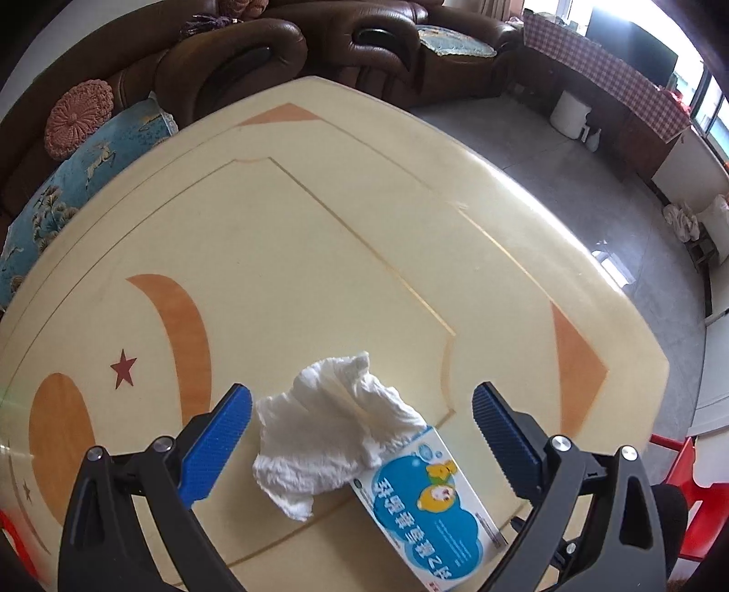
### Distance of the crumpled white tissue located at (333, 433) from the lens, in cm? Answer in JSON.
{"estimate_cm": 14}

### What distance is the flat blue-and-white medicine box located at (433, 506) from the camera at, in cm? Answer in JSON.
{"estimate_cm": 13}

### How far off is pixel (335, 480) from whoever took this picture, in cm? Answer in JSON.
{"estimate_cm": 13}

### Could you estimate how far the cream table located at (319, 255) is from the camera, in cm? Answer in JSON.
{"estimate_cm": 23}

### At what distance from the camera does pixel (165, 392) appear, in cm? Answer in JSON.
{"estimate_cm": 18}

### Is pixel (321, 282) at less than 40 centimetres from the camera? Answer in JSON.
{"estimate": true}

